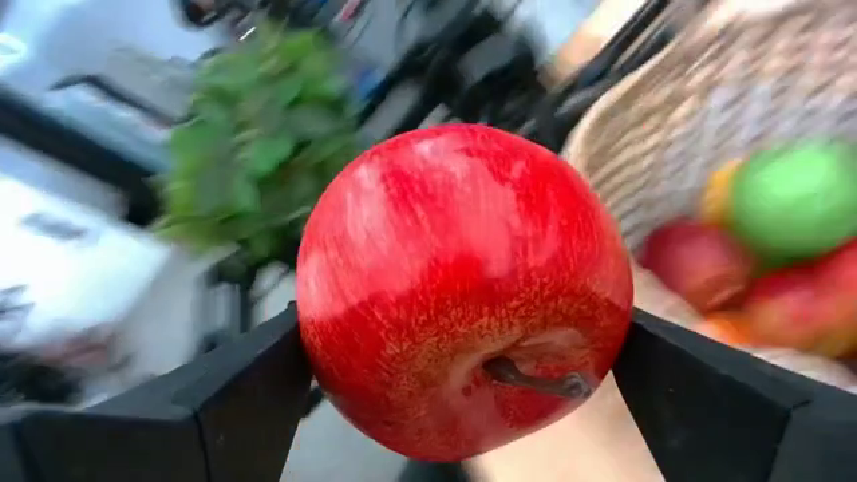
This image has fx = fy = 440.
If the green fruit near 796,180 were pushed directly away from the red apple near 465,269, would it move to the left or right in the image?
Right
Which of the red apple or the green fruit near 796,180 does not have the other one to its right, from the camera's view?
The green fruit
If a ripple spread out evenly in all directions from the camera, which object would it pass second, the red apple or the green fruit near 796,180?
The green fruit
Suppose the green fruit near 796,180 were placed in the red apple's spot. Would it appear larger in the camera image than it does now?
Yes
